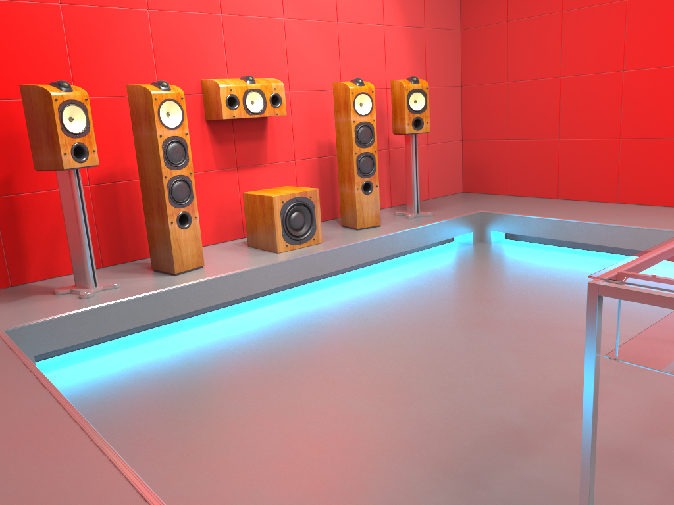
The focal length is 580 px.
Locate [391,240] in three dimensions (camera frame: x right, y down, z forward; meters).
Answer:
(0.38, -0.08, 4.01)

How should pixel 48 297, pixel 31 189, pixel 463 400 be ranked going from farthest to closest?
pixel 31 189
pixel 48 297
pixel 463 400

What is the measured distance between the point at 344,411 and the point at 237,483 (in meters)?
0.52

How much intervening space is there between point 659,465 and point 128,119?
3.19 metres

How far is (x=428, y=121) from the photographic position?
440 centimetres

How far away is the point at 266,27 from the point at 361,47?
2.92 ft

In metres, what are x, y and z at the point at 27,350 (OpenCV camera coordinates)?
(-1.37, 0.44, 2.59)

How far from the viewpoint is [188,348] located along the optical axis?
2.85 m

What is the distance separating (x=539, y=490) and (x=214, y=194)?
2.91 m

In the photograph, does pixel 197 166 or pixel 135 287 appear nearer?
pixel 135 287

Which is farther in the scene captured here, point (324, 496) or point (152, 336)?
point (152, 336)

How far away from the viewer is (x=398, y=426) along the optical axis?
203 cm

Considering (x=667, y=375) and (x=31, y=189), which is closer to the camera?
(x=667, y=375)

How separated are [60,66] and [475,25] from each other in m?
3.57

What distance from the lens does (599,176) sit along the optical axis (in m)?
4.66

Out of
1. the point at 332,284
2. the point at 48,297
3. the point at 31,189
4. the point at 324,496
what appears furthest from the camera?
the point at 332,284

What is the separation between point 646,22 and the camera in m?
4.19

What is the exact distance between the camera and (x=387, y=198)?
505cm

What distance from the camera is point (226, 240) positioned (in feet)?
13.3

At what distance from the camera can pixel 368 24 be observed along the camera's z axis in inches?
183

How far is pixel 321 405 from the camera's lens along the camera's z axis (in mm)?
2210

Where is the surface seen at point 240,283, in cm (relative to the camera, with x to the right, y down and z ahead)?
(-54, 17, 326)

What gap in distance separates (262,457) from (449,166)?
414 cm
